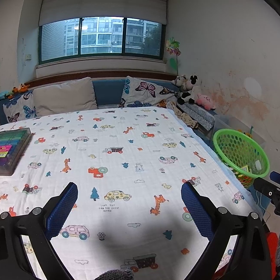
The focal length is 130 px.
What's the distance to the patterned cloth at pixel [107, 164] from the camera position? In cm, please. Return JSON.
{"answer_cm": 31.3}
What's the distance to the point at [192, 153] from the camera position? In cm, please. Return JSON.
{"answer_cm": 38.4}
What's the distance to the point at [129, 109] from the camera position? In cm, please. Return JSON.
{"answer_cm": 64.3}
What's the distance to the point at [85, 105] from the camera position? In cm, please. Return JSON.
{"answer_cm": 108.4}
